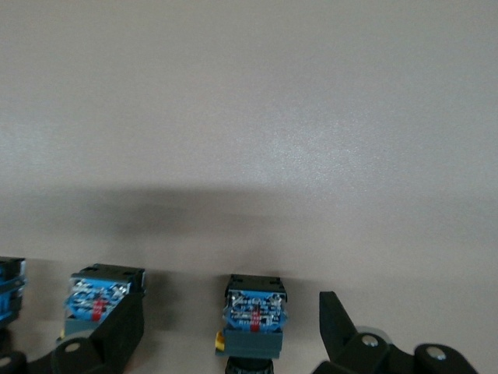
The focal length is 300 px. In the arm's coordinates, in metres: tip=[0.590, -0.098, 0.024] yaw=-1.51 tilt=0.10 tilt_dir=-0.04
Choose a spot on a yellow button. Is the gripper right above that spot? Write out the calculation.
Yellow button: at (219, 341)
Where the gripper would land: (231, 294)
Offset right in the picture: about -0.008 m
Offset up in the picture: about -0.030 m
Picture right, in the arm's axes = (cos(yaw), sin(yaw)) = (cos(-1.51), sin(-1.51)) = (0.061, -0.998)
Picture up, in the arm's axes = (-sin(yaw), cos(yaw)) = (0.998, 0.061)
Move = offset right * picture right + offset up * picture up = -0.008 * (0.061, -0.998) + (-0.030) * (0.998, 0.061) = (-0.030, 0.006) m
Goal = tip + move = (0.590, -0.098) + (-0.030, 0.006) = (0.560, -0.092) m
Length of the move = sqrt((-0.030)^2 + 0.006^2) = 0.031 m
Lined up (within 0.02 m)? 0.031 >= 0.02, so no
